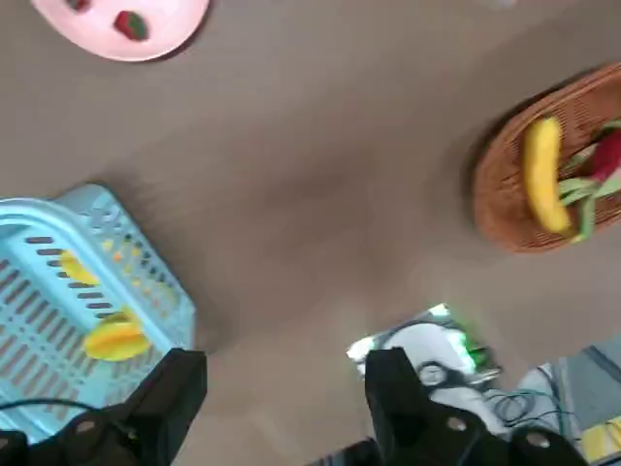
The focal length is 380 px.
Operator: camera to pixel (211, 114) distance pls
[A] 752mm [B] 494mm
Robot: B
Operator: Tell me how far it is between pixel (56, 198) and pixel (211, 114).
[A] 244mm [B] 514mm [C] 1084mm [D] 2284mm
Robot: A
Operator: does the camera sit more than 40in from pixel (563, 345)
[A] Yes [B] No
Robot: B
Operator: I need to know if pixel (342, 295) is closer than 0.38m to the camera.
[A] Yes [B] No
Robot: B
